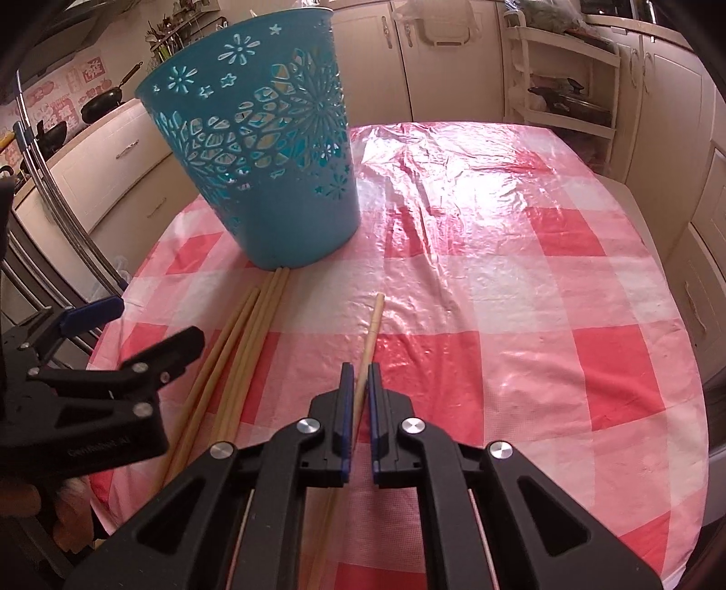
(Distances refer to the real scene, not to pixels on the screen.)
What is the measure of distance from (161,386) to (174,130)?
126 mm

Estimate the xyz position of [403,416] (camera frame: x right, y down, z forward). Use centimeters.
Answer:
(1.3, 3.8, 8.8)

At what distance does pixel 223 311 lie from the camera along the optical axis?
0.596 feet

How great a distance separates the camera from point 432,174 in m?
0.234

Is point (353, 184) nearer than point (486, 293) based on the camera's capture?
No

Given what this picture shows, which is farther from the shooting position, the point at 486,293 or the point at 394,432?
the point at 486,293

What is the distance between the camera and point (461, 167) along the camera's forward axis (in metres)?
0.234

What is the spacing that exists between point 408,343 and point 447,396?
0.113 feet

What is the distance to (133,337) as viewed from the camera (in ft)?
0.606

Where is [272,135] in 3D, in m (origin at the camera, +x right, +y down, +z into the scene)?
(-0.045, -0.083, 0.114)

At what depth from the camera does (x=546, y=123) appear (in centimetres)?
58.4

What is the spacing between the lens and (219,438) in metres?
0.121

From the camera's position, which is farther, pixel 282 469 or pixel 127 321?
pixel 127 321

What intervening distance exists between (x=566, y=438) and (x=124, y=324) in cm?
34.3

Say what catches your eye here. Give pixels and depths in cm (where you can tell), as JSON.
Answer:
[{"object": "teal cut-out basket", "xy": [263, 159], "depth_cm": 12.2}, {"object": "single chopstick", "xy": [374, 317], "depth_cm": 15.3}, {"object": "white shelf rack", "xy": [562, 77]}]

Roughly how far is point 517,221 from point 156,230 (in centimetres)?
139.2

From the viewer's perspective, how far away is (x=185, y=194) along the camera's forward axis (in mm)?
1149

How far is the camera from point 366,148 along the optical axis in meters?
0.295
